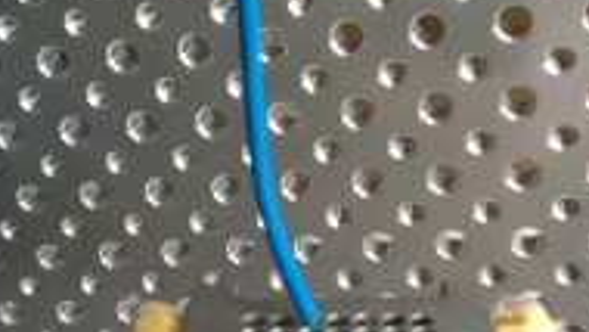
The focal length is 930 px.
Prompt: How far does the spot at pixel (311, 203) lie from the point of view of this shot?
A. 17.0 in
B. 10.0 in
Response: B

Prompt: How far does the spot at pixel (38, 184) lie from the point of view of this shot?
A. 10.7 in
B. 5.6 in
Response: A

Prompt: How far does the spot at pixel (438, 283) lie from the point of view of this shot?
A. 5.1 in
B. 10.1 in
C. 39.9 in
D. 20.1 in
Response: B

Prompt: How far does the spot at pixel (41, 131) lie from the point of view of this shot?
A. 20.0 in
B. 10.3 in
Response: B

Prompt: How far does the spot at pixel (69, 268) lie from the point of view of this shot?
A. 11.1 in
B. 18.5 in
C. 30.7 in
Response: A

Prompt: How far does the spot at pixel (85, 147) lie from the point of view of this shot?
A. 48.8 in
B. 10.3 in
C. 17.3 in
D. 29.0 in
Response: B

